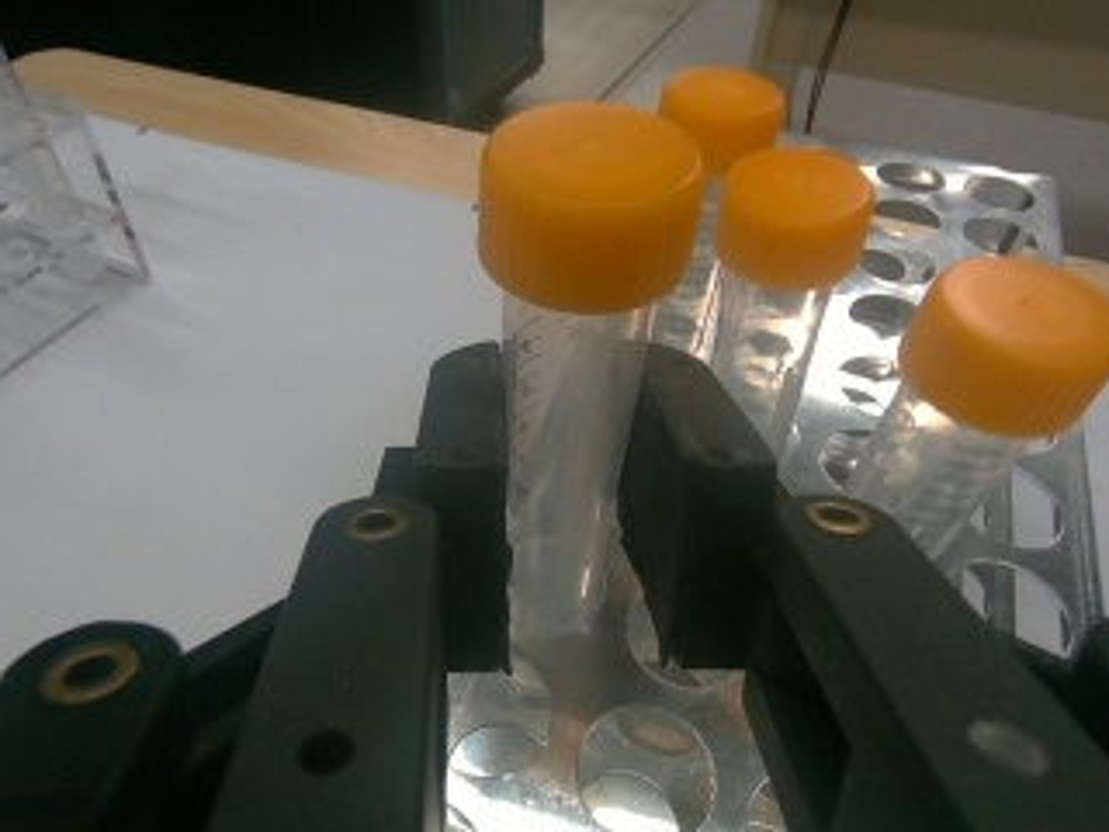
gripper aperture needed for the orange cap at (587, 168) (inches)?
Answer: 0.7 inches
How far from the orange cap at (587, 168) is the orange-capped tube at (1013, 351) (inches)?
Answer: 2.1 inches
Say which is nearer to the lens: the orange cap at (587, 168) or the orange-capped tube at (1013, 351).
Answer: the orange cap
